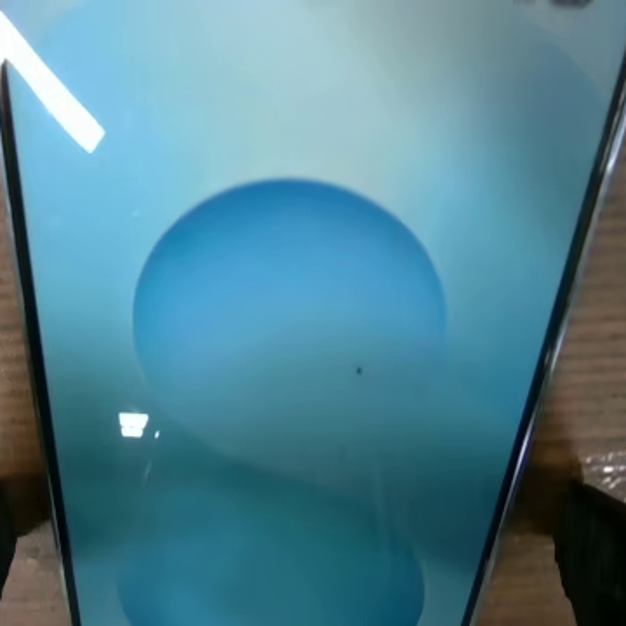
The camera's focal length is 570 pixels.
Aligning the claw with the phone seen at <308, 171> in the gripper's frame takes 0.3 cm to the right and 5.7 cm up.
